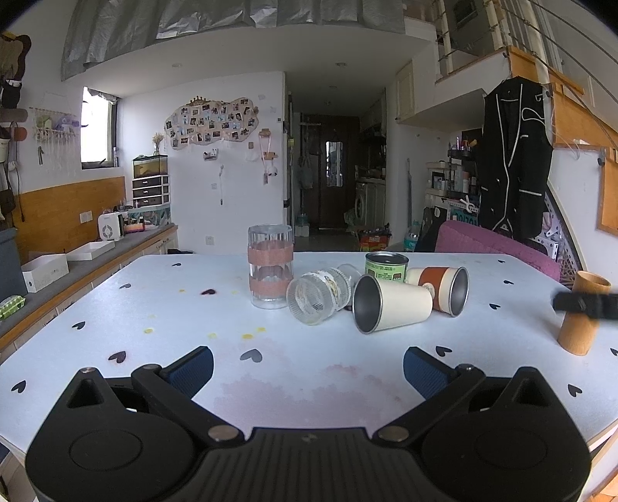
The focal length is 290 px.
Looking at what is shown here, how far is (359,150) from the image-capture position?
169.21 inches

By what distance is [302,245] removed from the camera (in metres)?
3.710

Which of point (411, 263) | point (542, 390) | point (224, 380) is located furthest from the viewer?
point (411, 263)

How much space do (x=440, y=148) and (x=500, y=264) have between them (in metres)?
2.122

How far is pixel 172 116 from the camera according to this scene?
7.358ft

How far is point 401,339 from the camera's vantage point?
388 mm

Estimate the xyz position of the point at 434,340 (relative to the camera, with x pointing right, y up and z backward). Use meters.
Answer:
(0.182, -0.084, -0.383)

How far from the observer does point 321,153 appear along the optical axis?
430.0 centimetres

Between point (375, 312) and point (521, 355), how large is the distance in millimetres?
236

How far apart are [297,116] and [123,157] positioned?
270.4 cm

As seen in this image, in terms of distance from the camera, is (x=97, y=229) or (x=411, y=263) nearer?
(x=411, y=263)

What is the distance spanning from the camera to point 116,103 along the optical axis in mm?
2103

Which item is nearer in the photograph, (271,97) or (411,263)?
(411,263)

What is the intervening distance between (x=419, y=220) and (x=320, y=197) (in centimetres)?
235.0

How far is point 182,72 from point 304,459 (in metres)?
2.850

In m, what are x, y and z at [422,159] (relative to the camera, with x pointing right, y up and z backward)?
(1.056, 1.135, -2.355)

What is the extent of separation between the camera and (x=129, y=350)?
344 mm

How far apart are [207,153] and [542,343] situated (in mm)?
2777

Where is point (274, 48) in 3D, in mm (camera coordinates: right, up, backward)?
(-259, 1764, -1636)

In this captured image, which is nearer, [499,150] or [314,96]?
[499,150]

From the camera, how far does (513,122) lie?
31.76 inches

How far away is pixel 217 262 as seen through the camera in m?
0.704

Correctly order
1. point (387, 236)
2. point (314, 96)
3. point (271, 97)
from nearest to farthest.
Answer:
point (271, 97), point (387, 236), point (314, 96)
